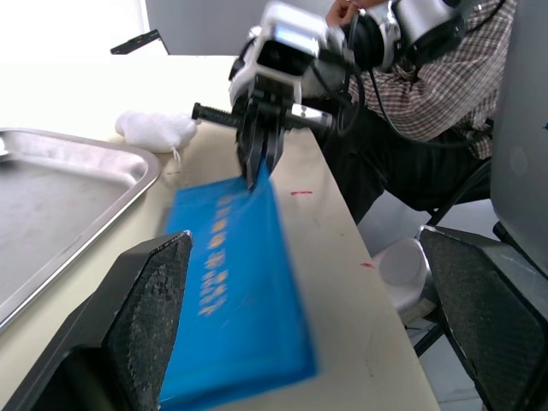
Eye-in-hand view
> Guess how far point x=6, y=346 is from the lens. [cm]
18.3 cm
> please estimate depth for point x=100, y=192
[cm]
29.9 cm
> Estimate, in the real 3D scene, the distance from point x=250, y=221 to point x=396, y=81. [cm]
58.4 cm
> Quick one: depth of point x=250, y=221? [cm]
23.4 cm
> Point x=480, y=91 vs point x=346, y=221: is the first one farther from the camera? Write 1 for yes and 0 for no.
1
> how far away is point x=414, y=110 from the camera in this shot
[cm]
64.8 cm
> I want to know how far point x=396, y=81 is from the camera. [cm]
68.3 cm
